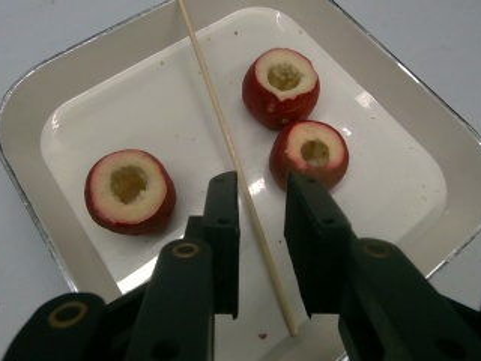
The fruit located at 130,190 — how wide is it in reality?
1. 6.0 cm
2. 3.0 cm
2
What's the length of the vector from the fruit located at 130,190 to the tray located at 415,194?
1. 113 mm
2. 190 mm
1
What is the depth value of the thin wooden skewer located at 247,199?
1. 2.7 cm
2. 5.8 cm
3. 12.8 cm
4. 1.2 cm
3
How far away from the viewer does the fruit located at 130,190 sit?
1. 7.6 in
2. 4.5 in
2
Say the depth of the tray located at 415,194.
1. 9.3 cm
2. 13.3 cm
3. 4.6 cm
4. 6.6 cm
2
